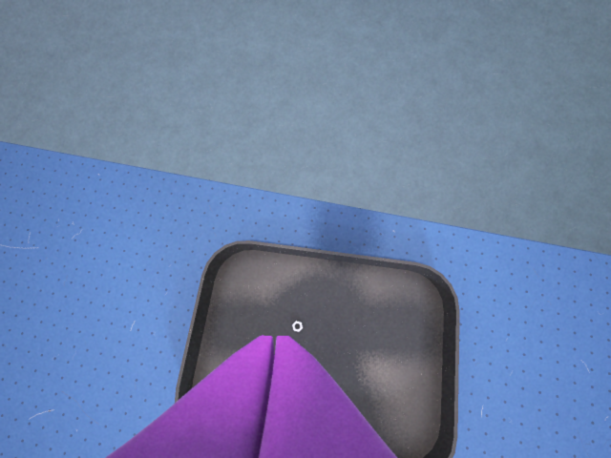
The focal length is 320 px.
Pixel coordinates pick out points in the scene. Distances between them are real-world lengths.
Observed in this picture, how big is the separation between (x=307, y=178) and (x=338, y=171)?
114 mm

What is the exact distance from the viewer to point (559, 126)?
1.163m

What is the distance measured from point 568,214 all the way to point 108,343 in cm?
132.8

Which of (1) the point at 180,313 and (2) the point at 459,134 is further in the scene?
(2) the point at 459,134

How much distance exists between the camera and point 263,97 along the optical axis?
4.141ft

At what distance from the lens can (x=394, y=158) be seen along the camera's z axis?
1162 mm

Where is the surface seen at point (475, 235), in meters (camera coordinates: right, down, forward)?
(0.191, 0.007, 0.359)

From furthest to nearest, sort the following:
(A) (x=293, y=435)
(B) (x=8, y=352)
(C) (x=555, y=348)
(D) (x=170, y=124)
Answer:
(D) (x=170, y=124)
(B) (x=8, y=352)
(C) (x=555, y=348)
(A) (x=293, y=435)

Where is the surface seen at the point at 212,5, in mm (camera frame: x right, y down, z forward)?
(-410, -985, 1406)

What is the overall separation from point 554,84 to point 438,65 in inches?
16.97

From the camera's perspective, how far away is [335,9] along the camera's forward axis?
1.365 meters

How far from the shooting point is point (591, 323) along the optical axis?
12.91 inches

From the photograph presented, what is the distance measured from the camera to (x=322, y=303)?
13.55 inches

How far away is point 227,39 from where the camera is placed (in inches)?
53.16

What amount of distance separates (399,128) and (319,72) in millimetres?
399

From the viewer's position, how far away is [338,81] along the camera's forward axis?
126.5 centimetres

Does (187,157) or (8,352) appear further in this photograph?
(187,157)

